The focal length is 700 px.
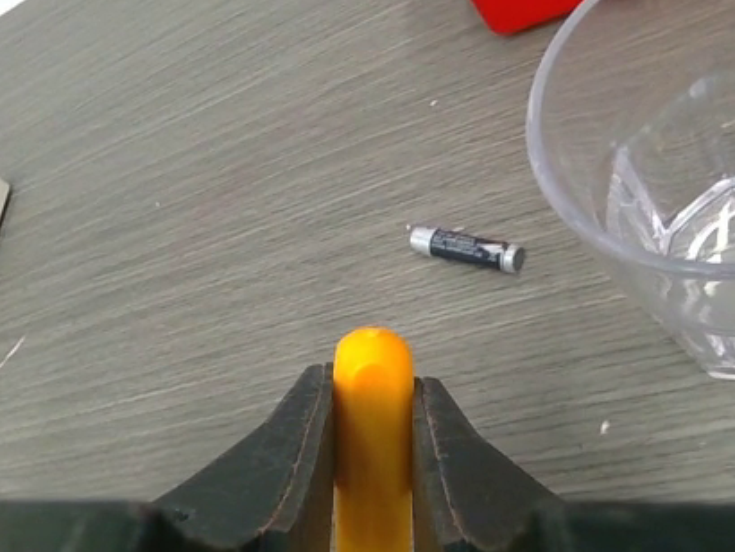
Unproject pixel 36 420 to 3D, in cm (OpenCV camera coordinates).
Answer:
(-15.8, 6.9, 33.5)

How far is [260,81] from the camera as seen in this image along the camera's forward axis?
35.9 centimetres

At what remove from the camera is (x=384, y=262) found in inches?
10.50

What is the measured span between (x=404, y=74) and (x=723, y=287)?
213 mm

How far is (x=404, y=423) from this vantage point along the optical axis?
13.2 centimetres

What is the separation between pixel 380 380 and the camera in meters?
0.13

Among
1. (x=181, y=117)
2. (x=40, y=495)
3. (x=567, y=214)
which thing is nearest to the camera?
(x=567, y=214)

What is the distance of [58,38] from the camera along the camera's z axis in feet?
1.67

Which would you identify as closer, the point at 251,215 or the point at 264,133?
the point at 251,215

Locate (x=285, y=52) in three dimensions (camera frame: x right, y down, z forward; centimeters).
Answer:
(-4.1, -11.2, 35.8)

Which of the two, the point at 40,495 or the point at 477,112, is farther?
the point at 40,495

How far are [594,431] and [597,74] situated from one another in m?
0.10

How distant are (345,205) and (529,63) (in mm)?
91

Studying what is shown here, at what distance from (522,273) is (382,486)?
0.388 feet

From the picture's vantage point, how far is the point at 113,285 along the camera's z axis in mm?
349

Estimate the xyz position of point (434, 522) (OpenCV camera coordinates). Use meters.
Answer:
(0.007, 0.026, 0.072)

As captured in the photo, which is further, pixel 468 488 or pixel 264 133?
pixel 264 133

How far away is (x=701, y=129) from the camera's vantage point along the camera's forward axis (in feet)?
0.61

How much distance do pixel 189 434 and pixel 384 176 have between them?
0.426ft

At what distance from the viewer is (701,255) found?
0.20 m

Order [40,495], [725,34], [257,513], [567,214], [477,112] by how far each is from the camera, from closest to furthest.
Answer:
[257,513] < [567,214] < [725,34] < [477,112] < [40,495]

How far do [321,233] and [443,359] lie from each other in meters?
0.08

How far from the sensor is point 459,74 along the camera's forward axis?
289 mm
